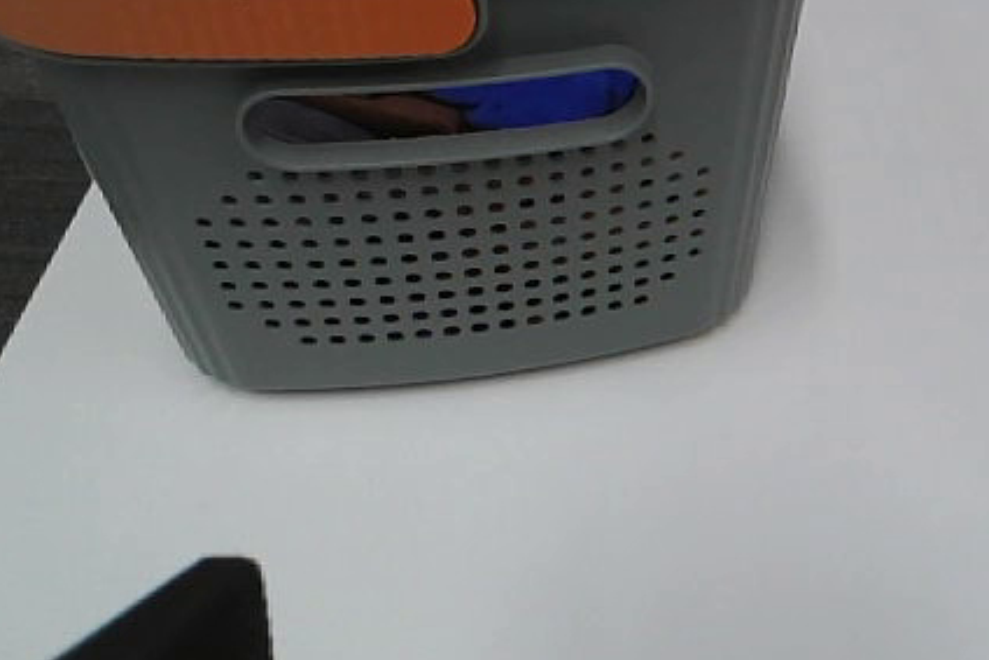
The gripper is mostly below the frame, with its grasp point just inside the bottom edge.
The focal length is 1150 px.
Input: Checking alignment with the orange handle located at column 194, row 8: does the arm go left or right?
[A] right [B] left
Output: [B]
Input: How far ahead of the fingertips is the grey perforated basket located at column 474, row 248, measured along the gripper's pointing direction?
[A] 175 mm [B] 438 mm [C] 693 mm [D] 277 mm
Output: [D]
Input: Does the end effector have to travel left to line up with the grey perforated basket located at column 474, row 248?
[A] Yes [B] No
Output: [A]
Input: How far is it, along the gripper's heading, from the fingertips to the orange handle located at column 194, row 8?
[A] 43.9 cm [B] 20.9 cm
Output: [B]
